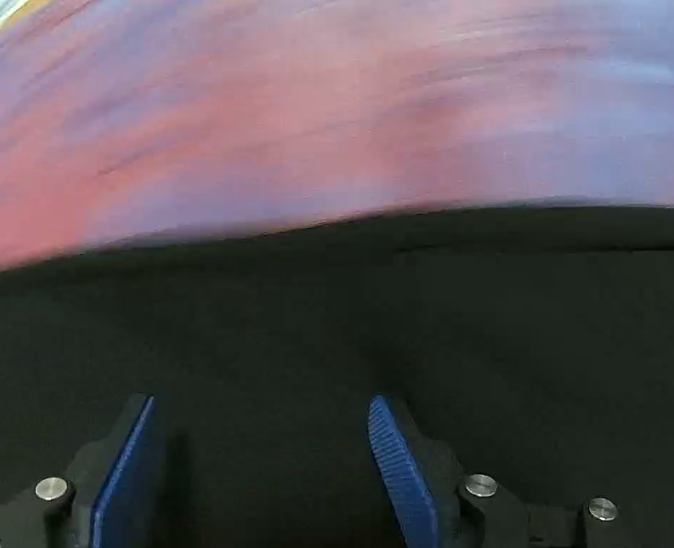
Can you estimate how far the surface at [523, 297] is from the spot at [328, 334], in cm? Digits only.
5.9

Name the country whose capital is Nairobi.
Nairobi is the capital of Kenya.

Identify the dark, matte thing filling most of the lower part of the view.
It looks like a piece of black fabric, though what it belongs to isn't clear.

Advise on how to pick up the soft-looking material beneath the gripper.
Pinch a fold or a free edge of it gently between the fingers, then lift slowly so it doesn't snag or slip.

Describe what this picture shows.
A two-fingered gripper with ridged pads is held open over a broad black surface that looks like fabric, with a blurred, streaky pink and purple area beyond it.

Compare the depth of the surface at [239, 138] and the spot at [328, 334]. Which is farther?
surface at [239, 138]

